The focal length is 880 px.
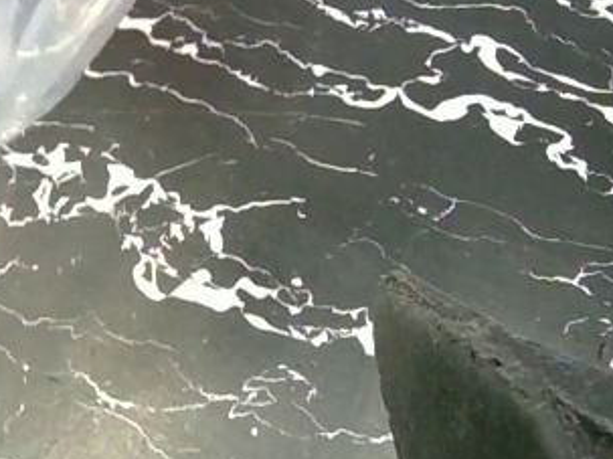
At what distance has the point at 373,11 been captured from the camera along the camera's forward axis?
490 mm

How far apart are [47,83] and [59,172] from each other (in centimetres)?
16.7

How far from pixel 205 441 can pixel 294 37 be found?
22.3 cm

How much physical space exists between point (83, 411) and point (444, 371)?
0.271 metres

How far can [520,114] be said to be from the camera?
0.471 metres

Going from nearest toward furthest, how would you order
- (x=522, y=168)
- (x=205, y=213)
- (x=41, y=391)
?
1. (x=41, y=391)
2. (x=205, y=213)
3. (x=522, y=168)

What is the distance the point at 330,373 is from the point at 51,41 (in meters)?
0.196

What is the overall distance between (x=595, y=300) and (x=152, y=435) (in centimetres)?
21.0

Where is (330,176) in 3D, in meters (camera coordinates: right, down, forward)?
(0.010, -0.026, 0.436)

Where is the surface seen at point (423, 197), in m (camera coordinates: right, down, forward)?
(0.054, -0.016, 0.439)

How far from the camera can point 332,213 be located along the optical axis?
427 millimetres

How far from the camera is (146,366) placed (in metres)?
0.376

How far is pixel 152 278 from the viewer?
1.297ft

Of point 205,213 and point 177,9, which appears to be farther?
point 177,9

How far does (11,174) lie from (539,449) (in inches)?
14.08

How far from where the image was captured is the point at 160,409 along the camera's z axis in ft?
1.211

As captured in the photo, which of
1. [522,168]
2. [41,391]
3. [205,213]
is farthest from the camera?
[522,168]

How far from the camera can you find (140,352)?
379 millimetres

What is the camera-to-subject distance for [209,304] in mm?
395

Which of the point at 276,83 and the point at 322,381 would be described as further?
the point at 276,83

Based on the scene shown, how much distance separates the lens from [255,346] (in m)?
0.390

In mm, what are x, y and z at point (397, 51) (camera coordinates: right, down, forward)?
(46, -95, 479)
